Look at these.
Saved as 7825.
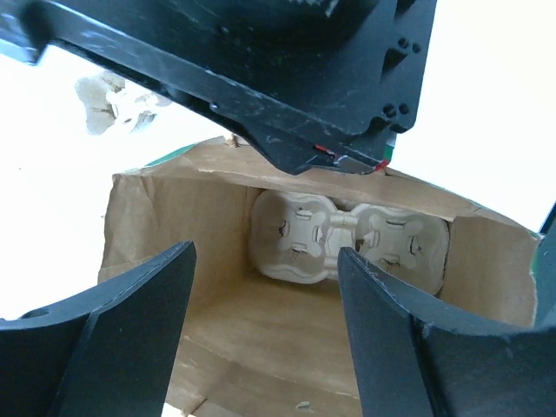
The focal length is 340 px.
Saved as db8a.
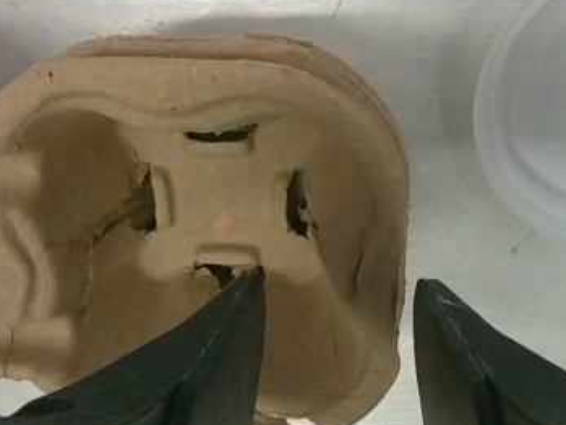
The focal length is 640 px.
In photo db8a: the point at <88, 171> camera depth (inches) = 7.1
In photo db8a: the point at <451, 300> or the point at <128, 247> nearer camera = point at <451, 300>
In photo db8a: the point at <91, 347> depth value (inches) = 7.3
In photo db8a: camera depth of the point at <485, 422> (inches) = 2.9
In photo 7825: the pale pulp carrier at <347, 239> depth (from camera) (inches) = 14.6
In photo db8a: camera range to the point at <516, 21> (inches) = 7.1
